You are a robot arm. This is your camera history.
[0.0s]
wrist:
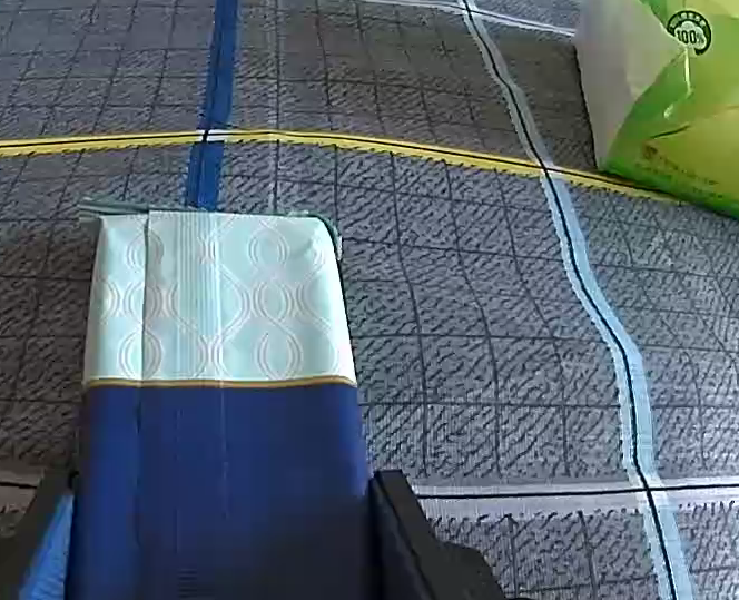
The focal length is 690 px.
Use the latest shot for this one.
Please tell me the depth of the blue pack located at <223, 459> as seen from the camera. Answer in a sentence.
Looking through the camera, the blue pack located at <223, 459> is about 11.0 cm away.

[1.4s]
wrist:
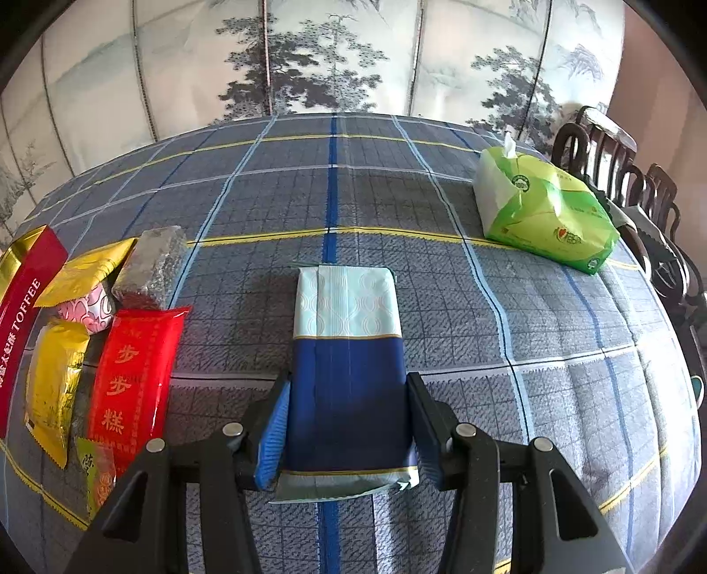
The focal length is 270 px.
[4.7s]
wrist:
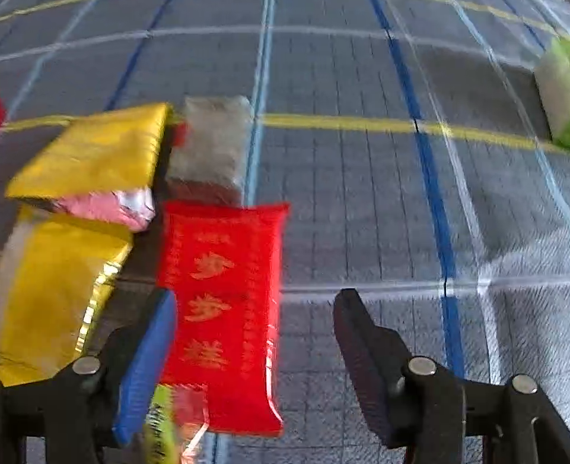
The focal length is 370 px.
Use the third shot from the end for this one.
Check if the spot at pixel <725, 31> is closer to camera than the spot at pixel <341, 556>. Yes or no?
No.

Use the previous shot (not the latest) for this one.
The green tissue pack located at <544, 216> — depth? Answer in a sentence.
The scene depth at the green tissue pack located at <544, 216> is 16.1 cm.

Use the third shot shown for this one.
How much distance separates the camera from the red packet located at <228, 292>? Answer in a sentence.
The camera's distance to the red packet located at <228, 292> comes out to 15.3 cm.

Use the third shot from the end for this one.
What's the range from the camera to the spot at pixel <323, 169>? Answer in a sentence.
The camera is separated from the spot at pixel <323, 169> by 19.2 cm.

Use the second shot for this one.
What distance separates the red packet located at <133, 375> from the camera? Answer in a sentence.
The distance from the camera to the red packet located at <133, 375> is 10.8 cm.

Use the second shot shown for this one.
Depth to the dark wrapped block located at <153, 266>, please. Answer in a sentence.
The distance between the lens and the dark wrapped block located at <153, 266> is 13.4 cm.

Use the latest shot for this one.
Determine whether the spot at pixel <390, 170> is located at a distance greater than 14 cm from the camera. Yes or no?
Yes.

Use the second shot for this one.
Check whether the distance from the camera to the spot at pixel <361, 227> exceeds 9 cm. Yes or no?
Yes.

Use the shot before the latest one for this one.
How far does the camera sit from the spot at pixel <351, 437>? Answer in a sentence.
From where the picture was taken, the spot at pixel <351, 437> is about 9.5 cm away.

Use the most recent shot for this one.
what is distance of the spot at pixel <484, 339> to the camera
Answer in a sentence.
The z-distance from the camera to the spot at pixel <484, 339> is 15.6 cm.

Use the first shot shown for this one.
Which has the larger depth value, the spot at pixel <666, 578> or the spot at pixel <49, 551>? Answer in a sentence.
From the camera's viewpoint, the farther of the spot at pixel <666, 578> and the spot at pixel <49, 551> is the spot at pixel <666, 578>.

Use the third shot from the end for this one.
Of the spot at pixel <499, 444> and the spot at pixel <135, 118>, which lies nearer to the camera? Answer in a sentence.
Of the spot at pixel <499, 444> and the spot at pixel <135, 118>, the one in front from the camera's view is the spot at pixel <499, 444>.

